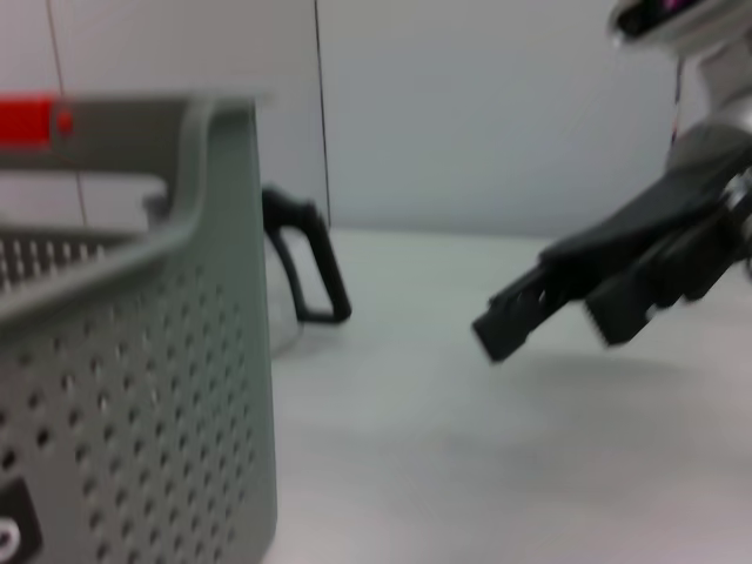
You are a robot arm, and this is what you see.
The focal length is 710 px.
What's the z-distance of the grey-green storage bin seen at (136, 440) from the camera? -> 20.2 cm
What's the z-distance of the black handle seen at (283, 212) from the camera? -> 47.4 cm
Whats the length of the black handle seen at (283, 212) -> 9.9 cm
